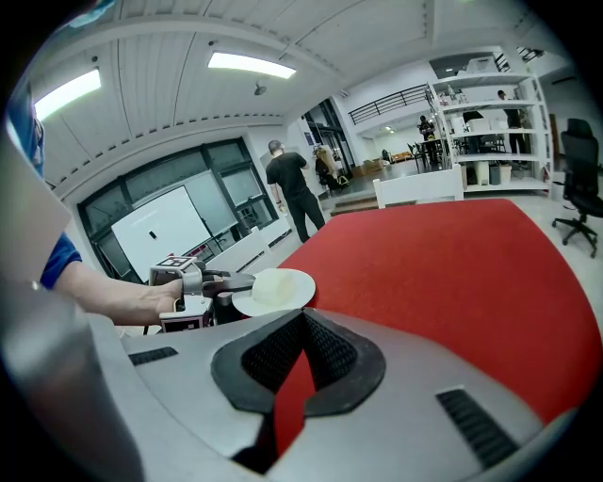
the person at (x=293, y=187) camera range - 175.0 centimetres.
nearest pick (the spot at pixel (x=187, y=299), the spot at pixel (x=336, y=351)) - The spot at pixel (x=336, y=351).
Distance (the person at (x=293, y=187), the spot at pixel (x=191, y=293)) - 176.1 centimetres.
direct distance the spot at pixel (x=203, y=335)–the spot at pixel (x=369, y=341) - 8.9 centimetres.
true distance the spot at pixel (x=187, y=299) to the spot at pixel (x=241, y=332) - 15.3 centimetres.
